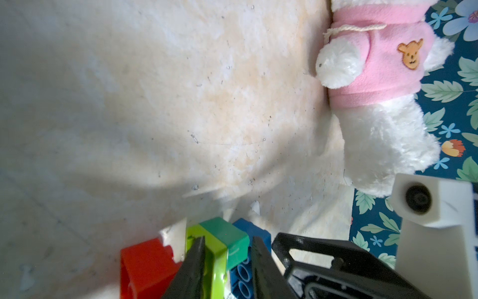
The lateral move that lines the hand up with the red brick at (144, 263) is 0.042 metres left.
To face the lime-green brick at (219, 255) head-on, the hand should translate 0.006 metres left and 0.001 metres down.
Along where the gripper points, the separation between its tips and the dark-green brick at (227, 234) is 0.010 metres.
